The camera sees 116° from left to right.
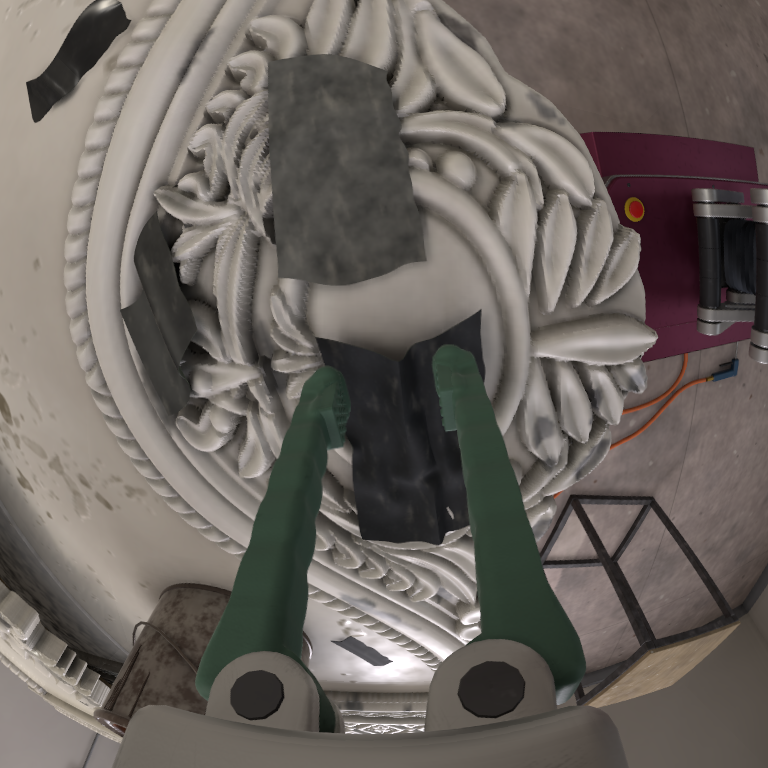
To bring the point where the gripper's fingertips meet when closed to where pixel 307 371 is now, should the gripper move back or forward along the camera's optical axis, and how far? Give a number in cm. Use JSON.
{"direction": "forward", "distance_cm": 2.5}

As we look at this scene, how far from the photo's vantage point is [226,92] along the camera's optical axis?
13.8 centimetres

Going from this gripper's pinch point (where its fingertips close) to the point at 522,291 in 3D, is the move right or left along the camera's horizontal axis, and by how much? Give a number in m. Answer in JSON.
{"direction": "right", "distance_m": 0.066}

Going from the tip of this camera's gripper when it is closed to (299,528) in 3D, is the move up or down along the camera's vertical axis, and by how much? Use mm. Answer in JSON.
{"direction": "down", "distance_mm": 35}

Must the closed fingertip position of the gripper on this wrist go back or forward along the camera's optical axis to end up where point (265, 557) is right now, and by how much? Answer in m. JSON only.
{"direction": "back", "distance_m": 0.099}

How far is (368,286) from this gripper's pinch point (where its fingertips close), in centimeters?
4.9

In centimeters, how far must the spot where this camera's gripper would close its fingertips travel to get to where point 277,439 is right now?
8.4

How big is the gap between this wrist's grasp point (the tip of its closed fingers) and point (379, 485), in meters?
0.073

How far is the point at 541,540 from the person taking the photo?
122.7 cm

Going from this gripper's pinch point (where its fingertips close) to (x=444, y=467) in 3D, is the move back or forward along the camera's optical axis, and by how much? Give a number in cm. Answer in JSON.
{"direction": "forward", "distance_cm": 3.9}

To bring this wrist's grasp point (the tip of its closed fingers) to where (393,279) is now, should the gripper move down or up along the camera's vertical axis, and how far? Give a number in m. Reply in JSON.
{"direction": "up", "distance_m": 0.050}

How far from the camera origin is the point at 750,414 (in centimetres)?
100.8

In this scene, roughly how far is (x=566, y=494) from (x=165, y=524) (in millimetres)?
1205

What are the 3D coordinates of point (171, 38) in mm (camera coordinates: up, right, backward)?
(193, -118, -124)

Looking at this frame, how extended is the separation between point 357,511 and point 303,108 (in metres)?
0.225

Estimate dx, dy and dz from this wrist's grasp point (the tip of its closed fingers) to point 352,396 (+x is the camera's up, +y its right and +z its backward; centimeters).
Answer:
(-0.7, -1.9, -2.2)

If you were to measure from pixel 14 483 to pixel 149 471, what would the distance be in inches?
10.69

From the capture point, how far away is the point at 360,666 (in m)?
0.365

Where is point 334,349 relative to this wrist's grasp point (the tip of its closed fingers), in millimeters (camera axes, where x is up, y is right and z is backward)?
(16, -26, -3)

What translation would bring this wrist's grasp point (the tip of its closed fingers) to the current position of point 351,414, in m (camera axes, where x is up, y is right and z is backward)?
(-0.017, -0.020, -0.030)
